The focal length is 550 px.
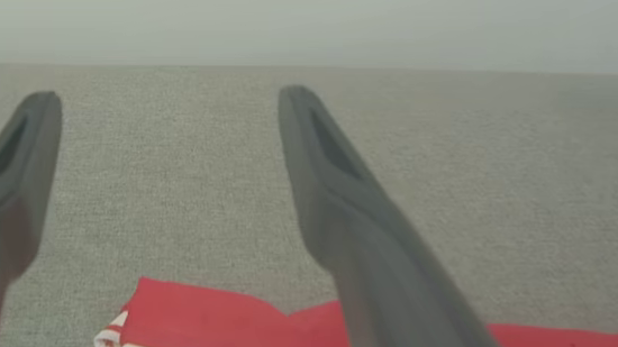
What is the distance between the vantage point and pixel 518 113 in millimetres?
480

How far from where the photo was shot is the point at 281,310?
0.29 meters

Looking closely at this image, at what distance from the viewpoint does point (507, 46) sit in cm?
77.0

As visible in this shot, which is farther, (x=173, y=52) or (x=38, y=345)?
(x=173, y=52)

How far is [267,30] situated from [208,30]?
2.98 inches

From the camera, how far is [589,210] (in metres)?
0.39

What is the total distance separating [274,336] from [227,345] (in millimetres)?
22

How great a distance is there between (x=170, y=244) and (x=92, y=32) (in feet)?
1.44

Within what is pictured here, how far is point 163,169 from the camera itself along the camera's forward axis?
1.181ft

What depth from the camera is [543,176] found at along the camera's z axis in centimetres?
41.0

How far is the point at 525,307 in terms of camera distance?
31.8 centimetres

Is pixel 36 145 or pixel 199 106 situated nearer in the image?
pixel 36 145

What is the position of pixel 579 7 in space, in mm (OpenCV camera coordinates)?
(343, -215, 753)

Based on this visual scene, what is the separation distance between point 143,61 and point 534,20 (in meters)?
0.51

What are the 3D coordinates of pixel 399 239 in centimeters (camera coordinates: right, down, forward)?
(1.1, 0.8, 7.6)

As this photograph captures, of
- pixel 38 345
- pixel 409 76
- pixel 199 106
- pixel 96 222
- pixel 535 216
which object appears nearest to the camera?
pixel 38 345

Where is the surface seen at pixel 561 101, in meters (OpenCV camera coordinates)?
(0.211, -0.064, 0.513)

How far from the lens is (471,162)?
16.28 inches

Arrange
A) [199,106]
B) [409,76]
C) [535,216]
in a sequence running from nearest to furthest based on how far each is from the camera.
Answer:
[535,216]
[199,106]
[409,76]

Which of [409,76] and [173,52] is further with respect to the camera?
[173,52]

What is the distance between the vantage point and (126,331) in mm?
260

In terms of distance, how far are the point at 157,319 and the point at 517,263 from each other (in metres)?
0.20

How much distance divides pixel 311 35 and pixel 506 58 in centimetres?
26.6
